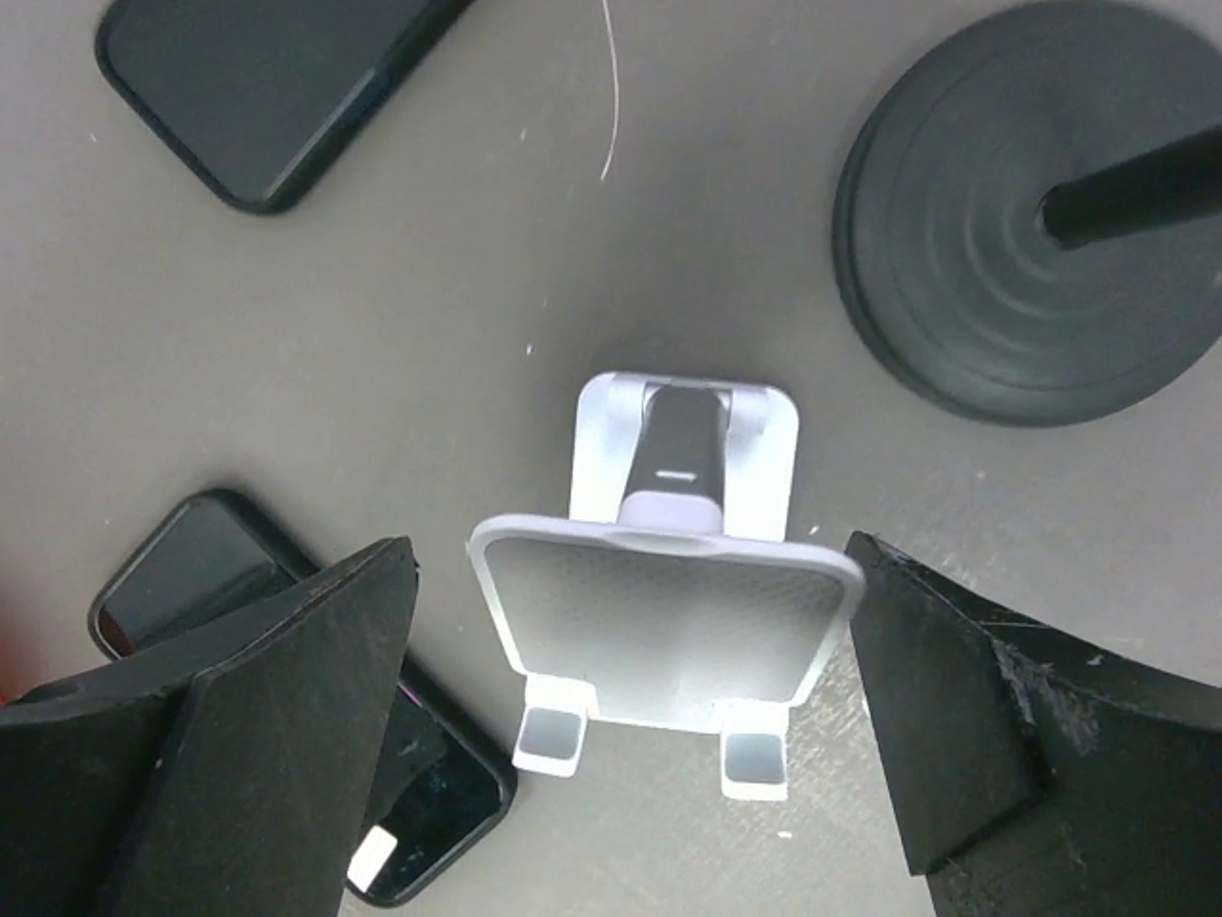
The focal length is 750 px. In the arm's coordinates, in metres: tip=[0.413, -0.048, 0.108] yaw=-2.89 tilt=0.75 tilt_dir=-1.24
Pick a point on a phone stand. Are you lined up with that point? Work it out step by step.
Phone stand: at (663, 610)
Where the gripper would land if it went straight down: (625, 555)
Gap right in the picture ≈ 0.008 m
Gap up in the picture ≈ -0.006 m
Picture right, in the arm's axes = (cos(yaw), sin(yaw)) = (cos(-2.89), sin(-2.89)) = (-0.969, -0.249)
Picture up, in the arm's axes = (-sin(yaw), cos(yaw)) = (0.249, -0.969)
Move = gap right × picture right + gap up × picture up = 0.008 × (-0.969, -0.249) + (-0.006) × (0.249, -0.969) = (-0.009, 0.004) m
New position = tip + move = (0.413, -0.048) + (-0.009, 0.004) = (0.404, -0.044) m
Length of the move = √((-0.009)² + 0.004²) = 0.010 m
Lined up (within 0.02 m)? 0.010 < 0.02, so yes
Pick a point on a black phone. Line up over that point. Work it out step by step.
Black phone: at (443, 788)
Where the gripper would land if it went straight down: (625, 555)
Gap right in the picture ≈ -0.069 m
Gap up in the picture ≈ -0.103 m
Picture right, in the arm's axes = (cos(yaw), sin(yaw)) = (cos(-2.89), sin(-2.89)) = (-0.969, -0.249)
Picture up, in the arm's axes = (-sin(yaw), cos(yaw)) = (0.249, -0.969)
Move = gap right × picture right + gap up × picture up = -0.069 × (-0.969, -0.249) + (-0.103) × (0.249, -0.969) = (0.041, 0.117) m
New position = tip + move = (0.413, -0.048) + (0.041, 0.117) = (0.454, 0.069) m
Length of the move = √(0.041² + 0.117²) = 0.124 m
Lined up already (within 0.02 m)? 0.124 ≥ 0.02, so no
